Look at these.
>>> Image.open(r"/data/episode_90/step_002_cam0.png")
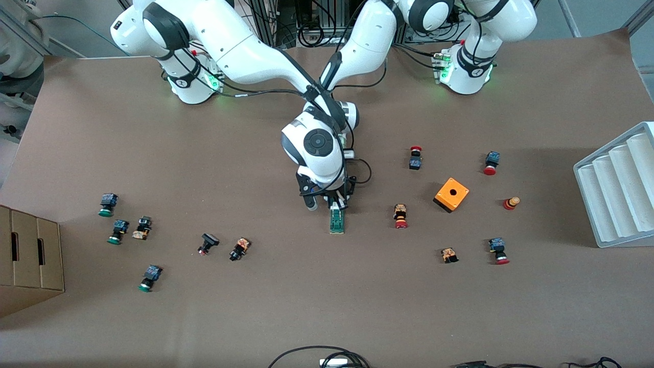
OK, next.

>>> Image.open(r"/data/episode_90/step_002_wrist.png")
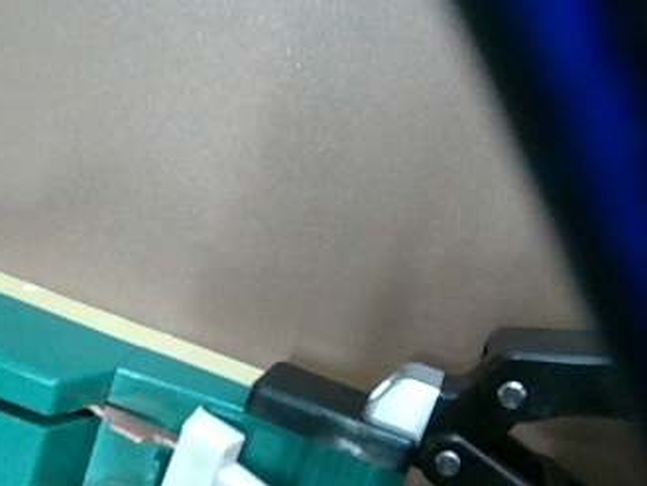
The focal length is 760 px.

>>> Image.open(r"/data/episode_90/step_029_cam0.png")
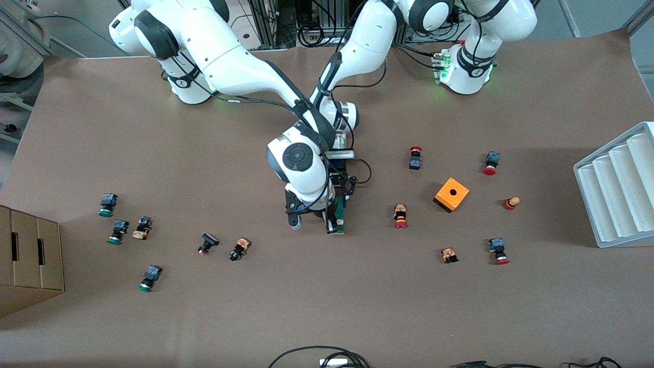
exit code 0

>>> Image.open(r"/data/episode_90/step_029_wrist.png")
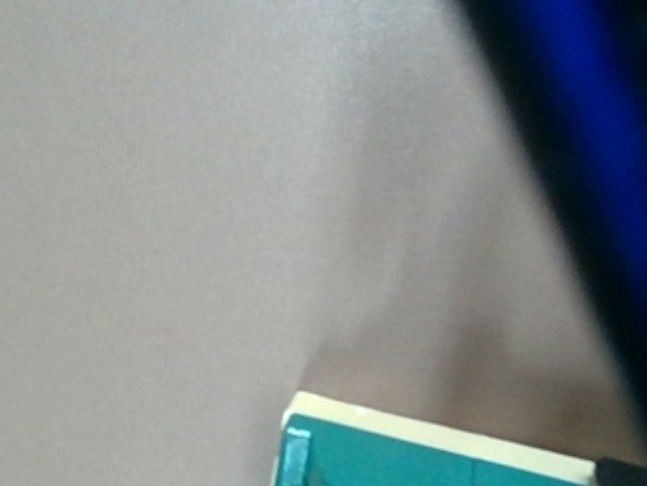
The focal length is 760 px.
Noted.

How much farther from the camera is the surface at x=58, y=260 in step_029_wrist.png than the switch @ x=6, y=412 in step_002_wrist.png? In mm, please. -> 80
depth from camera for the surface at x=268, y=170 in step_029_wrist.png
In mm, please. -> 212
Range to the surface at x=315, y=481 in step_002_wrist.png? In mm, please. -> 161
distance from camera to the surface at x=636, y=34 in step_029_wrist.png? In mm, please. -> 189
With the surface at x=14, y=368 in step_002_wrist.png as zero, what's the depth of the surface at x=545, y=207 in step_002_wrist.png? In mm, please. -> 36
